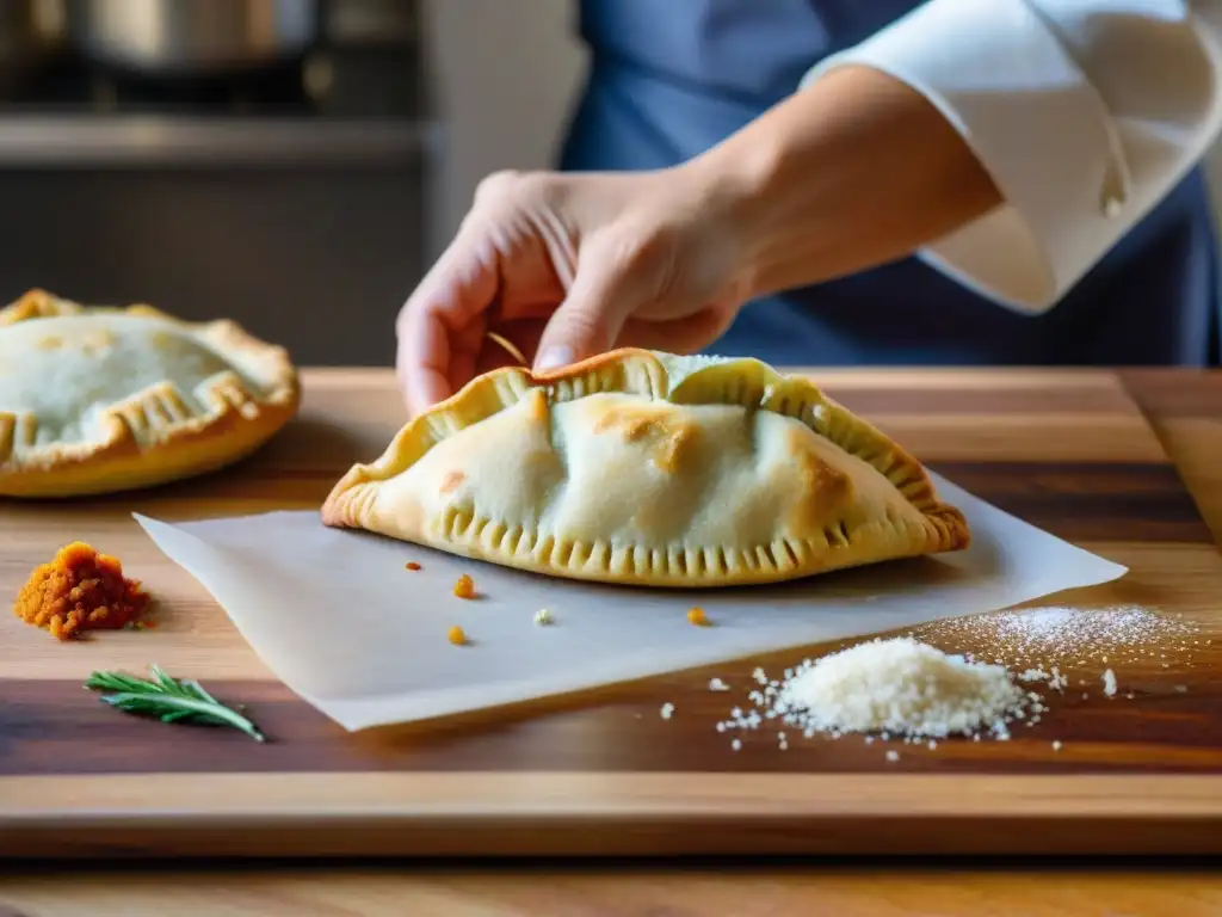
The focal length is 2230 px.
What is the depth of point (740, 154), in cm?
72.9
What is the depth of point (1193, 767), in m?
0.502
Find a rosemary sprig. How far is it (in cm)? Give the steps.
Pixel: (168, 700)
Opposite edges: (90, 677), (265, 736)
Size in pixels = √((265 - 90)² + (736 - 677)²) = 185 px
Actual size ≈ 4.3 cm
Distance from the camera = focal length × actual size / size in pixels = 2230 × 4.3 / 185 = 51.8 cm
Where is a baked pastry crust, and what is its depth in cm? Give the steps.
Pixel: (650, 477)
Opposite edges: (357, 467), (958, 511)
Size in pixels = √((958 - 357)² + (511 - 467)²) = 603 px
Actual size ≈ 16.3 cm
Distance from the camera = focal length × actual size / size in pixels = 2230 × 16.3 / 603 = 60.3 cm
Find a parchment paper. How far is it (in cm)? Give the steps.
Pixel: (591, 641)
Opposite edges: (165, 553), (1118, 574)
Size in pixels = √((1118 - 165)² + (574 - 553)²) = 953 px
Actual size ≈ 24.7 cm
Distance from the camera = focal length × actual size / size in pixels = 2230 × 24.7 / 953 = 57.8 cm
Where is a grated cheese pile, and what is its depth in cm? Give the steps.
Pixel: (889, 694)
Opposite edges: (730, 713), (1036, 696)
Size in pixels = √((1036 - 730)² + (713 - 696)²) = 306 px
Actual size ≈ 7.2 cm
Distance from the camera = focal length × actual size / size in pixels = 2230 × 7.2 / 306 = 52.5 cm
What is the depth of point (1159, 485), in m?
0.673
